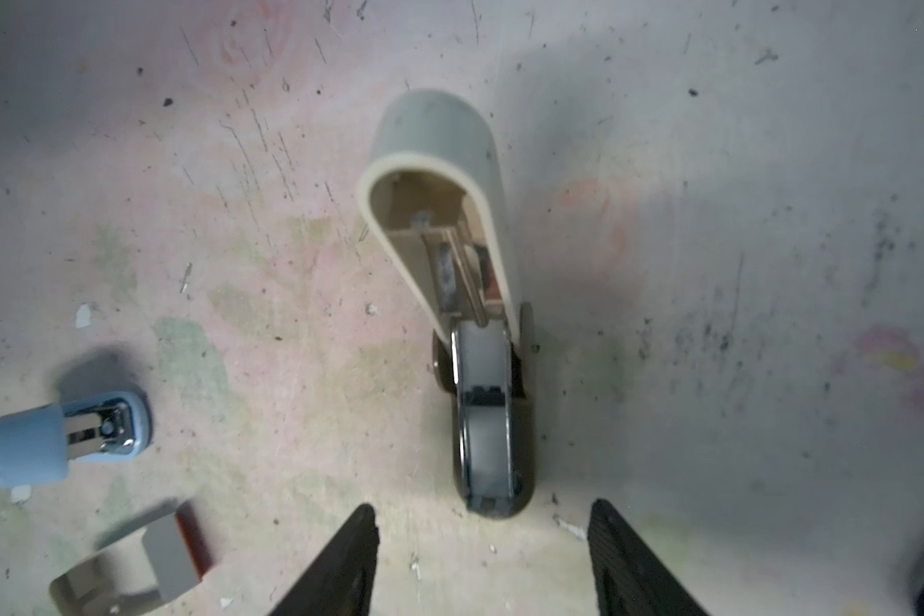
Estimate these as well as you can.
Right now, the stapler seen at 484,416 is one inch from the gripper tips.
